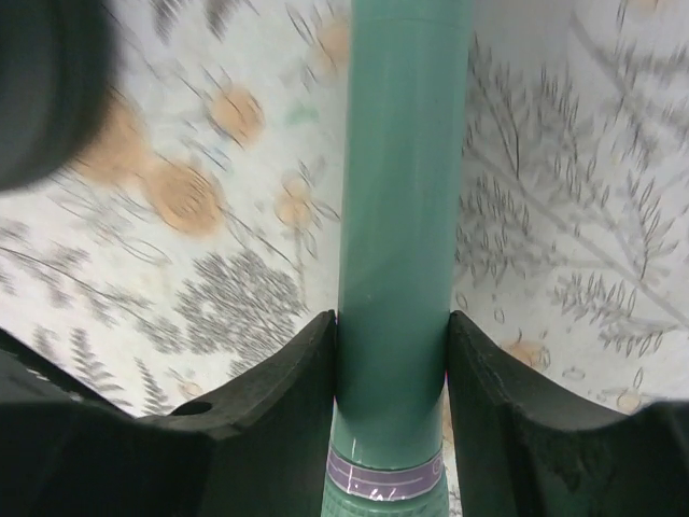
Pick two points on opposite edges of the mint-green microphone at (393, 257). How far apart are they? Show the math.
Real span ~ 3.0 cm
Edge pixels: (341, 255), (452, 261)
Apparent span = sqrt((452 - 341)**2 + (261 - 255)**2) = 111 px
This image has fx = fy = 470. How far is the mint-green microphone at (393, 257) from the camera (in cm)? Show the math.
Distance = focal length * real span / apparent span = 470 * 3.0 / 111 = 12.7 cm
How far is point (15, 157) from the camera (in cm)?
16.4
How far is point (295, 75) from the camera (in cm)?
15.3
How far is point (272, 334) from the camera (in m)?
0.19
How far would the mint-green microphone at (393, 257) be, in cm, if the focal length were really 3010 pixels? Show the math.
Distance = focal length * real span / apparent span = 3010 * 3.0 / 111 = 81.4 cm
